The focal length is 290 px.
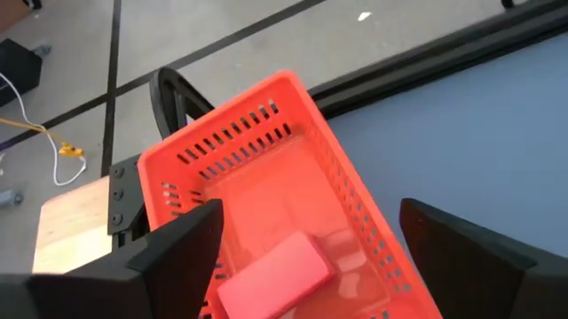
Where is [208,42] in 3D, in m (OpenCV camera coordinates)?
(-0.433, -0.667, 1.584)

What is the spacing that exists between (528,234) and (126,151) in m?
1.653

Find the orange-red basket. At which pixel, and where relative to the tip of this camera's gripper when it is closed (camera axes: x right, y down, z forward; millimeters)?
(266,115), offset (-23, -50, 83)

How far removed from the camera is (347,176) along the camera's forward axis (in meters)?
0.139

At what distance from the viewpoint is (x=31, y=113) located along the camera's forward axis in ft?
6.213

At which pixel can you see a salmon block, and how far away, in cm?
[275, 273], 15.5 cm

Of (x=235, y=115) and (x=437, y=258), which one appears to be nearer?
(x=437, y=258)

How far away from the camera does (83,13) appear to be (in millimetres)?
2133

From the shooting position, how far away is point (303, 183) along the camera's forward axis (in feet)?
0.659

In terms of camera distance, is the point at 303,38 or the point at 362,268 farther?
the point at 303,38

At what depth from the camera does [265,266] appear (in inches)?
6.20

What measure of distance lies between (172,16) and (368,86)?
1.950 m

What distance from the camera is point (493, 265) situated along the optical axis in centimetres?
6.4

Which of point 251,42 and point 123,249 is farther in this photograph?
point 251,42

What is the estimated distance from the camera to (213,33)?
159.6 centimetres

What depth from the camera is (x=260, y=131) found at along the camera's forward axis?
0.197 metres

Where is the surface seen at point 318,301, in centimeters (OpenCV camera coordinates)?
(1.9, 8.4, 17.3)

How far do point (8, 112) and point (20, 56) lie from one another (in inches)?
15.63
